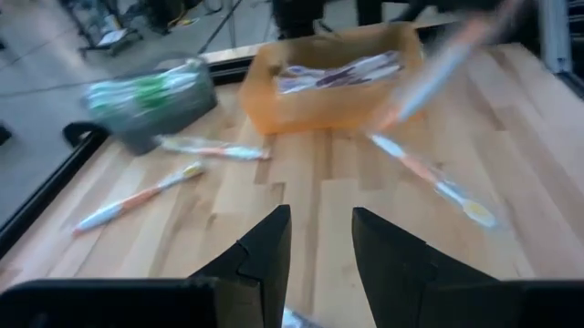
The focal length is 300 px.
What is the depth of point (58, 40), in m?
4.240
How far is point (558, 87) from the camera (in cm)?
38.3
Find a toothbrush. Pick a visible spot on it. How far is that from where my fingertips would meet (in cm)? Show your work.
Where the fingertips would meet: pixel (322, 218), depth ≈ 11.0 cm
Toothbrush: pixel (475, 210), depth ≈ 28.2 cm
Ahead = object depth - fingertip depth = 28.2 - 11.0 = 17.2 cm
Right of the fingertips ≈ 16.4 cm
Down from the fingertips ≈ 2.3 cm
Straight-line distance = √(ahead² + right² + down²) = √(17.2² + 16.4² + 2.3²) = 23.9 cm
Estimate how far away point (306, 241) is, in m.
0.298
